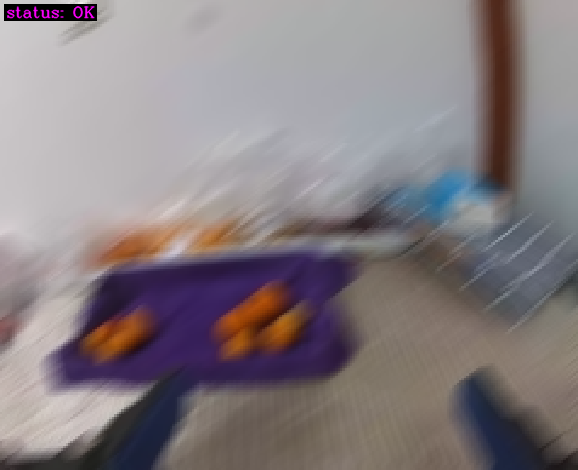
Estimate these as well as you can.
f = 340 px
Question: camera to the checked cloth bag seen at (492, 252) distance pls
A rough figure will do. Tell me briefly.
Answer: Somewhere near 0.40 m.

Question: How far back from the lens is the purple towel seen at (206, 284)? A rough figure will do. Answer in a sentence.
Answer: It's about 0.50 m away.

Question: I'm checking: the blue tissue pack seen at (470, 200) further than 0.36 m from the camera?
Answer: yes

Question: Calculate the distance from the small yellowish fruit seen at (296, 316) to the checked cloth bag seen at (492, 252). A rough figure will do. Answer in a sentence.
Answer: The distance is about 0.28 m.

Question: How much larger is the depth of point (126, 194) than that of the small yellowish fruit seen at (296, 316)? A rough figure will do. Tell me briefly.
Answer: 0.27 m behind.

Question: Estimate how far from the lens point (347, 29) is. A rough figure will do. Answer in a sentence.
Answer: Its depth is about 0.55 m.

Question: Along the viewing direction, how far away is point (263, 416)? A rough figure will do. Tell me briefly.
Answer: Roughly 0.29 m from the viewpoint.

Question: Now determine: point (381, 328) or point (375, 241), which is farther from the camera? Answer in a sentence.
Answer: Point (375, 241) is further.

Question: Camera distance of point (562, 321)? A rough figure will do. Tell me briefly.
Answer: 0.33 m from the camera.

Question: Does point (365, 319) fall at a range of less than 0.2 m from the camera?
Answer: no

